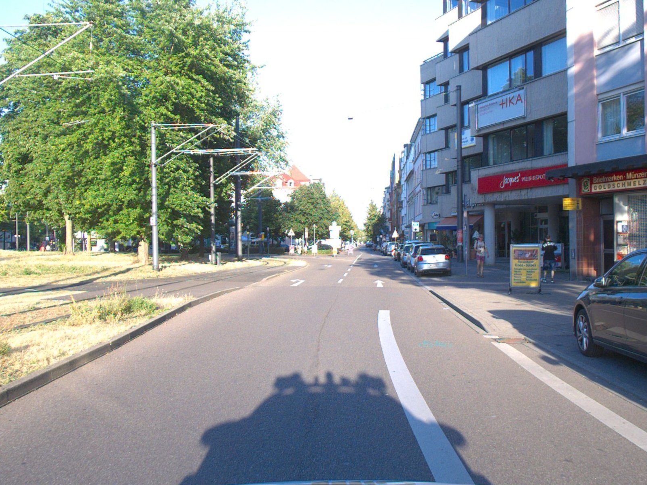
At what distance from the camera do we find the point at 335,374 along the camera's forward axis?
7851 mm

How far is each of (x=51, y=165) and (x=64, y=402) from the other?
3327 cm

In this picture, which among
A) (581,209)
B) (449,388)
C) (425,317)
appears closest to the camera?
(449,388)

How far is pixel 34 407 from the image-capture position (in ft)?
19.8

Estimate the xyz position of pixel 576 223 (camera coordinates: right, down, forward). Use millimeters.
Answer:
(9272, -658, 23840)

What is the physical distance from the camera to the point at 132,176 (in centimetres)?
3529

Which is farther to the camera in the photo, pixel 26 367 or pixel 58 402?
pixel 26 367

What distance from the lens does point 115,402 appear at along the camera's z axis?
6.36 meters

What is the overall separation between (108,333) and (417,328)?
5464mm

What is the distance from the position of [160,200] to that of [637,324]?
97.6 ft

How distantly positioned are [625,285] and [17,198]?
143 feet

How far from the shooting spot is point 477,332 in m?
11.5

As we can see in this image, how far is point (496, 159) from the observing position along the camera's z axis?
38960 millimetres

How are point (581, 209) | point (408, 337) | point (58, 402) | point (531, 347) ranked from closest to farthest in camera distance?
point (58, 402) < point (531, 347) < point (408, 337) < point (581, 209)

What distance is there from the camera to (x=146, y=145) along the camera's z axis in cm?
3464

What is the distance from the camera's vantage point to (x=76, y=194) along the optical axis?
39.5 metres

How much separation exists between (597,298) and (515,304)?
800 centimetres

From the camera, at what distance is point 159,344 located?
9801mm

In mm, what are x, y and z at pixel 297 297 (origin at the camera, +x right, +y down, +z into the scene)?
(-772, 1561, 19366)

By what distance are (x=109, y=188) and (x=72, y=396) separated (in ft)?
103

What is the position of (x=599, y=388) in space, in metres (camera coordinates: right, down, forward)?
(2.99, 1.51, 7.04)

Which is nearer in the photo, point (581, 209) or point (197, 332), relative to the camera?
point (197, 332)

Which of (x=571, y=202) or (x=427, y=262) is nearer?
(x=571, y=202)
